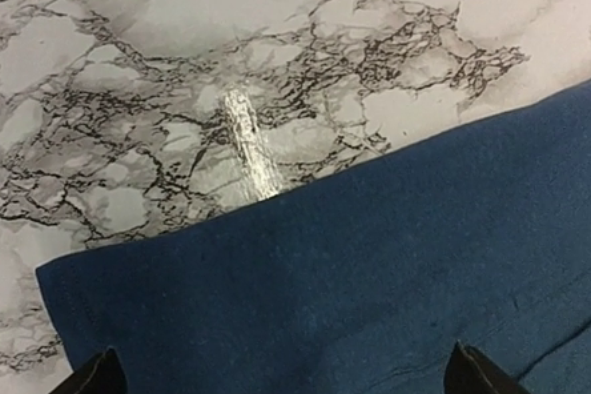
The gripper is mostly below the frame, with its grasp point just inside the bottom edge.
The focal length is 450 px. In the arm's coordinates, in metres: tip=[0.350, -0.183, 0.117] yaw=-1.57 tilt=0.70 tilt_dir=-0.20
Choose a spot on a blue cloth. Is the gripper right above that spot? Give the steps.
Blue cloth: at (292, 324)
Spot straight below the gripper: (249, 320)
Gap right in the image ≈ 0.020 m
Gap up in the image ≈ -0.002 m
Image right, in the arm's axes = (cos(yaw), sin(yaw)) = (cos(-1.57), sin(-1.57)) = (0.001, -1.000)
Image up, in the arm's axes = (-sin(yaw), cos(yaw)) = (1.000, 0.001)
Move = gap right × image right + gap up × image up = 0.020 × (0.001, -1.000) + (-0.002) × (1.000, 0.001) = (-0.002, -0.020) m
Goal = tip + move = (0.350, -0.183) + (-0.002, -0.020) = (0.348, -0.203) m
Distance to move = √((-0.002)² + (-0.020)²) = 0.02010 m
Lined up (within 0.02 m)? 0.02010 ≥ 0.02, so no
